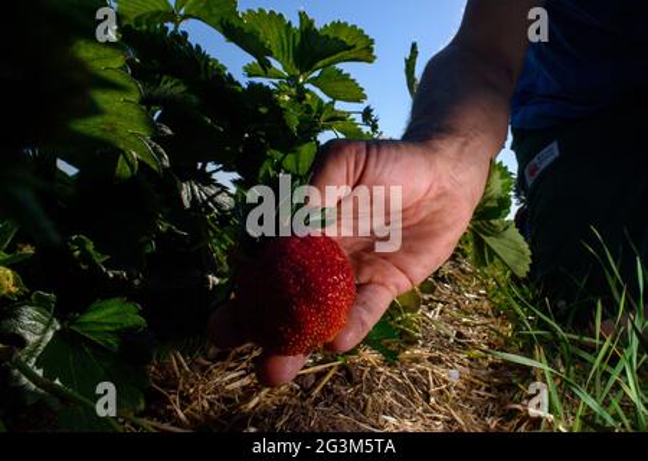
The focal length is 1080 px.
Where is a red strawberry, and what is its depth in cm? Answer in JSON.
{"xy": [297, 294], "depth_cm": 47.7}
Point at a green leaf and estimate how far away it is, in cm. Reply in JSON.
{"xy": [304, 42], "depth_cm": 58.2}
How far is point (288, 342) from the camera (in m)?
0.485
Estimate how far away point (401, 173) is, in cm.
59.5
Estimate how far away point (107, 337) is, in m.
0.482
